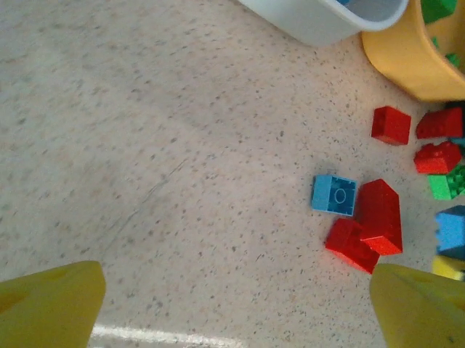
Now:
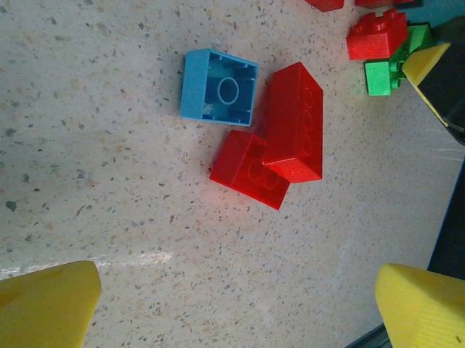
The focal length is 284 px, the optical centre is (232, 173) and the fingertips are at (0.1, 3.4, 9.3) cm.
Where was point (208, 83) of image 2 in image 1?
[330, 191]
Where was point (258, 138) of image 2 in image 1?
[356, 224]
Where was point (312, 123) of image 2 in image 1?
[392, 216]
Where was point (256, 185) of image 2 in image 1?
[356, 255]
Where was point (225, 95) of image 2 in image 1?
[338, 198]
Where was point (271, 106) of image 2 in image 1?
[363, 205]
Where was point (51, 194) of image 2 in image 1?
[249, 245]
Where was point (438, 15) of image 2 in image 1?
out of view
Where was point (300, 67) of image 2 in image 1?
[381, 181]
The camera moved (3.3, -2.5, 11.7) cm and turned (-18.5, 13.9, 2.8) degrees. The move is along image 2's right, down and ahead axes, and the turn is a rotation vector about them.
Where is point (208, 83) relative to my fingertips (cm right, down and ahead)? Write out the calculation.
Same point in image 1: (330, 191)
Lens distortion: small
Without the rotation = (330, 191) rotated by (18.5, -13.9, -2.8) degrees = (258, 96)
Parallax in x = 258 - 208 = 50 px
Pixels from centre = 258 - 232 = 26 px
Depth = (focal length * move right - pixels from centre * move ahead) / parallax = (284 * 3.3 - 26 * 11.7) / 50 = (937.2 - 304.2) / 50 = 633 / 50 = 12.7 cm
Right of the camera = (x - centre x) * depth / focal length = (208 - 232) * 12.7 / 284 = -1.1 cm
Down from the camera = (y - centre y) * depth / focal length = (83 - 173) * 12.7 / 284 = -4.0 cm
Offset = (right, down, depth) - fingertips = (-1.1, -4.0, 12.7) - (0.1, 3.4, 9.3) = (-1.2, -7.4, 3.4) cm
Would closing now pinch that exact spot? no
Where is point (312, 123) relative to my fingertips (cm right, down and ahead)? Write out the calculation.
Same point in image 1: (392, 216)
Lens distortion: small
Without the rotation = (392, 216) rotated by (18.5, -13.9, -2.8) degrees = (311, 118)
Parallax in y = 118 - 123 = -5 px, too small to triangulate
Depth: about 16.8 cm
Right of the camera = (x - centre x) * depth / focal length = (312 - 232) * 16.8 / 284 = 4.7 cm
Down from the camera = (y - centre y) * depth / focal length = (123 - 173) * 16.8 / 284 = -3.0 cm
Offset = (right, down, depth) - fingertips = (4.7, -3.0, 16.8) - (0.1, 3.4, 9.3) = (4.6, -6.4, 7.5) cm
Would closing now pinch that exact spot? no
